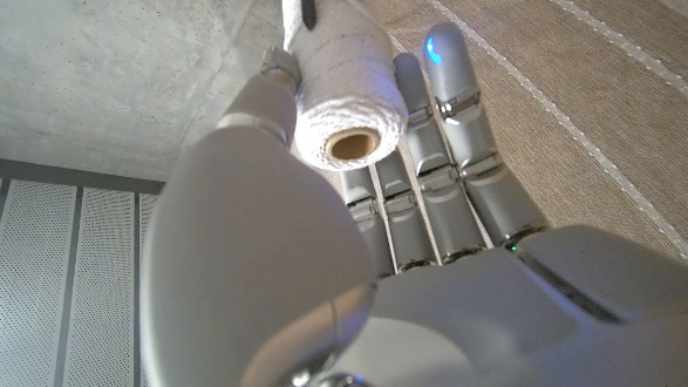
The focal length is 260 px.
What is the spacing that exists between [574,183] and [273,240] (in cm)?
49.9

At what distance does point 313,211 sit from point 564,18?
58.7 centimetres

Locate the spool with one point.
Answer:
[351,95]

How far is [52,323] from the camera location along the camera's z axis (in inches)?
29.91

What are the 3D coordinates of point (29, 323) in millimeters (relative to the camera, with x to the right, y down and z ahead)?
(-931, 353, 729)

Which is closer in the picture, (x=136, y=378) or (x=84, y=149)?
(x=136, y=378)

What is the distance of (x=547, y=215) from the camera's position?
414 mm

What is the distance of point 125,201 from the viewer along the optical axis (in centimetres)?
108.5

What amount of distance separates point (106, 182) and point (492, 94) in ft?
4.631

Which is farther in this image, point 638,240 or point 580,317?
point 638,240

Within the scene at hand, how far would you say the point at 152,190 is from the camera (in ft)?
3.875

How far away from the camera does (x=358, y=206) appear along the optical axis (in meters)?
0.138

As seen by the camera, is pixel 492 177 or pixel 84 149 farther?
pixel 84 149

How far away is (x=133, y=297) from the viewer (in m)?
0.928

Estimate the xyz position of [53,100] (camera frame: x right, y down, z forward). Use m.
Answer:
(-0.961, -0.282, 0.840)

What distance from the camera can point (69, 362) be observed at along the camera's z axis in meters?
0.743

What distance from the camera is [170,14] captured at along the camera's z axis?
80.7 cm

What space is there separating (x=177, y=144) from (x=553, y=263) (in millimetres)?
1333
